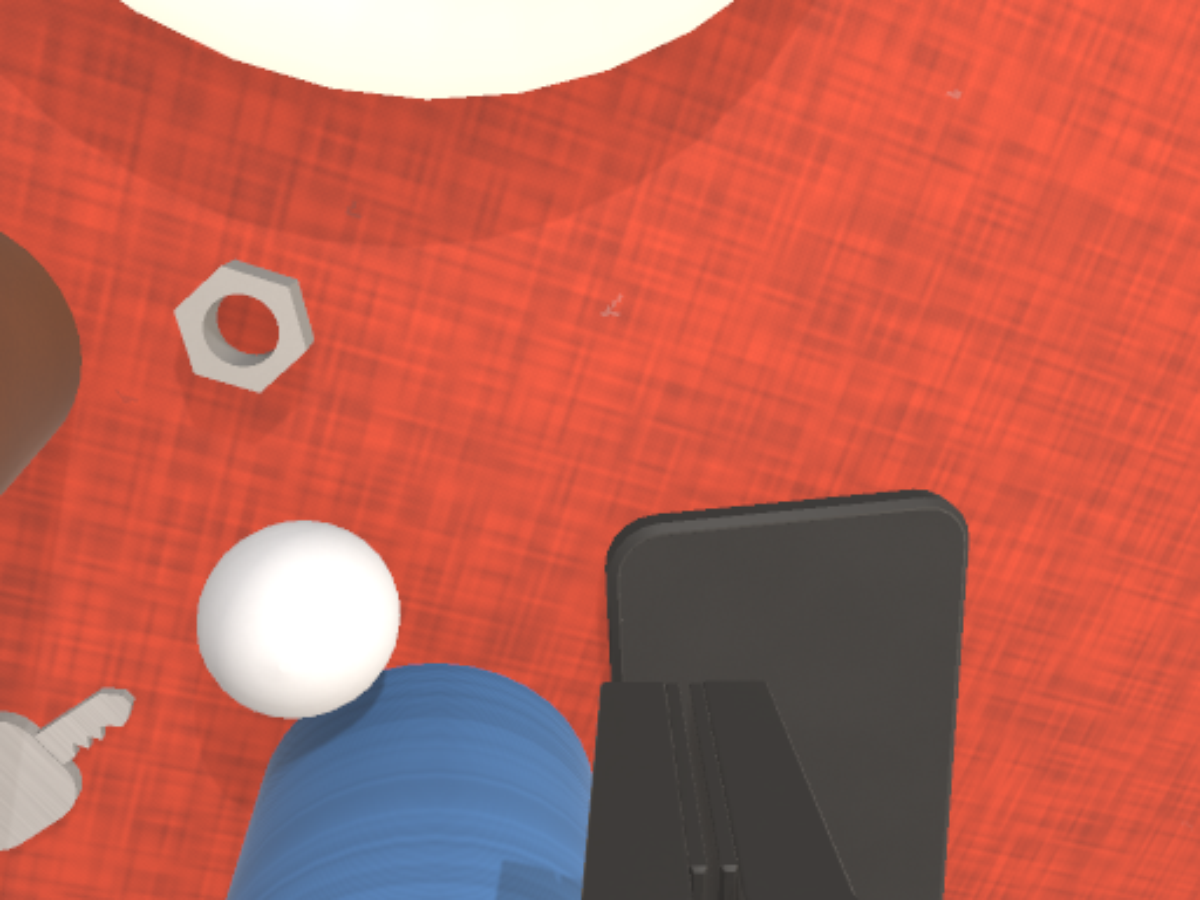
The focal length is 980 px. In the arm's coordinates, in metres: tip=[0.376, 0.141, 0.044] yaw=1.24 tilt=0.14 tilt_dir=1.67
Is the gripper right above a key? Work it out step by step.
Key: pixel (48, 762)
Going straight down, the gripper lands at: (584, 491)
Gap right in the image: about -0.107 m
Gap up in the image: about -0.049 m
Image right, in the arm's axes = (cos(yaw), sin(yaw)) = (cos(1.24), sin(1.24)) = (0.325, 0.946)
Image up, in the arm's axes = (-sin(yaw), cos(yaw)) = (-0.946, 0.325)
Move = gap right * image right + gap up * image up = -0.107 * (0.325, 0.946) + (-0.049) * (-0.946, 0.325) = (0.012, -0.117) m
Goal = tip + move = (0.376, 0.141) + (0.012, -0.117) = (0.388, 0.024) m
Length of the move = sqrt(0.012^2 + (-0.117)^2) = 0.118 m
Lined up (within 0.02 m)? 0.118 >= 0.02, so no
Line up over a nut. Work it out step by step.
Nut: pixel (226, 355)
Going straight down, the gripper lands at: (584, 491)
Gap right in the image: about -0.064 m
Gap up in the image: about 0.031 m
Image right, in the arm's axes = (cos(yaw), sin(yaw)) = (cos(1.24), sin(1.24)) = (0.325, 0.946)
Image up, in the arm's axes = (-sin(yaw), cos(yaw)) = (-0.946, 0.325)
Move = gap right * image right + gap up * image up = -0.064 * (0.325, 0.946) + 0.031 * (-0.946, 0.325) = (-0.050, -0.050) m
Goal = tip + move = (0.376, 0.141) + (-0.050, -0.050) = (0.326, 0.091) m
Length of the move = sqrt((-0.050)^2 + (-0.050)^2) = 0.071 m
Lined up before moving (within 0.02 m)? 0.071 >= 0.02, so no
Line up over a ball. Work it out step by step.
Ball: pixel (298, 619)
Going straight down, the gripper lands at: (584, 491)
Gap right in the image: about -0.051 m
Gap up in the image: about -0.007 m
Image right, in the arm's axes = (cos(yaw), sin(yaw)) = (cos(1.24), sin(1.24)) = (0.325, 0.946)
Image up, in the arm's axes = (-sin(yaw), cos(yaw)) = (-0.946, 0.325)
Move = gap right * image right + gap up * image up = -0.051 * (0.325, 0.946) + (-0.007) * (-0.946, 0.325) = (-0.010, -0.051) m
Goal = tip + move = (0.376, 0.141) + (-0.010, -0.051) = (0.366, 0.090) m
Length of the move = sqrt((-0.010)^2 + (-0.051)^2) = 0.052 m
Lined up before moving (within 0.02 m)? 0.052 >= 0.02, so no
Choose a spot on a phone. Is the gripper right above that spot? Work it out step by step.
Phone: pixel (823, 650)
Going straight down, the gripper lands at: (584, 491)
Gap right in the image: about 0.049 m
Gap up in the image: about -0.035 m
Image right, in the arm's axes = (cos(yaw), sin(yaw)) = (cos(1.24), sin(1.24)) = (0.325, 0.946)
Image up, in the arm's axes = (-sin(yaw), cos(yaw)) = (-0.946, 0.325)
Move = gap right * image right + gap up * image up = 0.049 * (0.325, 0.946) + (-0.035) * (-0.946, 0.325) = (0.049, 0.035) m
Goal = tip + move = (0.376, 0.141) + (0.049, 0.035) = (0.425, 0.176) m
Length of the move = sqrt(0.049^2 + 0.035^2) = 0.060 m
Lined up (within 0.02 m)? 0.060 >= 0.02, so no
